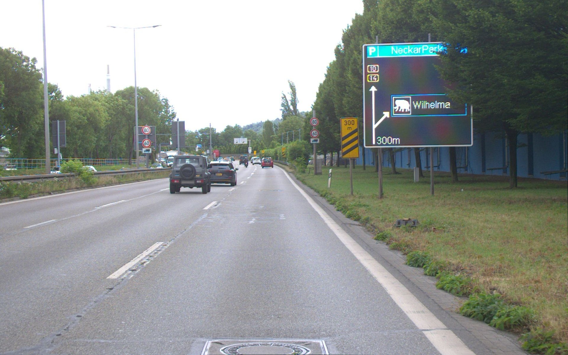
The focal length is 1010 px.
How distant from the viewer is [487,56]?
27530mm

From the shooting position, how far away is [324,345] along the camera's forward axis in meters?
8.51

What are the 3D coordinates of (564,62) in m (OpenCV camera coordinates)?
(7.70, -3.03, 27.63)

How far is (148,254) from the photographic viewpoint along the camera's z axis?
15971 millimetres

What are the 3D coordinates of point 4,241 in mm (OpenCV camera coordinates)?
(-5009, 1217, 18271)

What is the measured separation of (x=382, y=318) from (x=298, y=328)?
3.06 ft

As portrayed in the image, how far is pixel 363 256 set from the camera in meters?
15.8

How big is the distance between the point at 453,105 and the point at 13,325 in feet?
76.9

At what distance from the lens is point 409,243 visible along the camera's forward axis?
1758 cm

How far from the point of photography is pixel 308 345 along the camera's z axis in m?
8.47

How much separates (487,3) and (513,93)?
8.44ft

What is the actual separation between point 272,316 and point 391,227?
1182 centimetres

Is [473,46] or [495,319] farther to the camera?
[473,46]

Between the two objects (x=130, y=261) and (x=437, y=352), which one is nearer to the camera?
(x=437, y=352)

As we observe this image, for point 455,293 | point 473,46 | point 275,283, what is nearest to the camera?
point 455,293

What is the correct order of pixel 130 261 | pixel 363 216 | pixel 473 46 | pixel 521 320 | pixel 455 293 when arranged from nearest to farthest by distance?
pixel 521 320
pixel 455 293
pixel 130 261
pixel 363 216
pixel 473 46

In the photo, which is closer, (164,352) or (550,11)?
(164,352)

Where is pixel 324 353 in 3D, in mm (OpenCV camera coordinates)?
(338, 1425, 8087)

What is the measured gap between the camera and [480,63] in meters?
27.7

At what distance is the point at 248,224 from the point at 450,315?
13.9 meters

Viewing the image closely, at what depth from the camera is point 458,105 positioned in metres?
31.0

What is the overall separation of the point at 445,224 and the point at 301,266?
23.1ft

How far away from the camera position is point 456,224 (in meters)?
20.7
